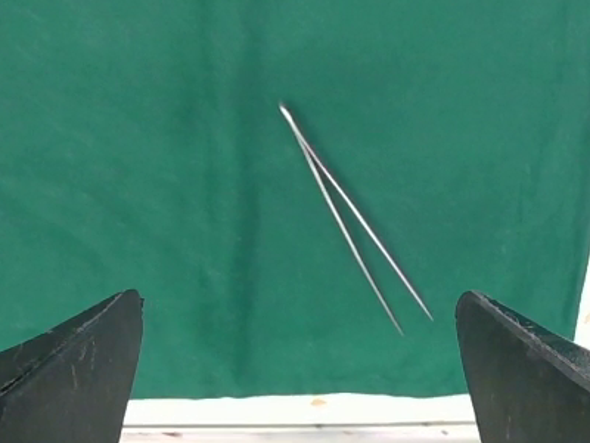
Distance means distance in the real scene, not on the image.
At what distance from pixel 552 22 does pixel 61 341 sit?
23.6 centimetres

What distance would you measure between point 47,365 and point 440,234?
21.9 centimetres

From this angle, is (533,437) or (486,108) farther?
(486,108)

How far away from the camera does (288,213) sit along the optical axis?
28.2cm

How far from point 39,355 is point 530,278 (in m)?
0.250

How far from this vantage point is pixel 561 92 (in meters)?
0.259

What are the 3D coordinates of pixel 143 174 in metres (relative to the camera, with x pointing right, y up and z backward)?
(-0.072, 0.022, -0.277)

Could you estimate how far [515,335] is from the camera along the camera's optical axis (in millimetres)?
109

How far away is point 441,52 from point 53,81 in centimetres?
17.4

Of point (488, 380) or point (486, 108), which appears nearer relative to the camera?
point (488, 380)

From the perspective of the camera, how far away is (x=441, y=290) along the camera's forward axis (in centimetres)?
29.3

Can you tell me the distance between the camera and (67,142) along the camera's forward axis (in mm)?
273

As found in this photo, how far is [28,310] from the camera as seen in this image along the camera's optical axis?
30.3 cm

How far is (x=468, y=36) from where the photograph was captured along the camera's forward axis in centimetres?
25.2

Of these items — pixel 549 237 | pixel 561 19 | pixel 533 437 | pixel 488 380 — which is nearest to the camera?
pixel 533 437

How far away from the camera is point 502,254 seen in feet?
0.938

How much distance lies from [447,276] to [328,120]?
9.9 centimetres

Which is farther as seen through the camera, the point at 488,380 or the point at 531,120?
the point at 531,120

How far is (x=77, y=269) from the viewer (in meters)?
0.294

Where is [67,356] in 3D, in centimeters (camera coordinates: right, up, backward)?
(-4.0, -2.4, -10.3)

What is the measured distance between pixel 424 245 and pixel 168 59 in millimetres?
148

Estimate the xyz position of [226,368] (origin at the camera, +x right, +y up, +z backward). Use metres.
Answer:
(-0.037, -0.079, -0.312)

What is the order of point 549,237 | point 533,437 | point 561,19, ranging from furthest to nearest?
point 549,237 > point 561,19 > point 533,437
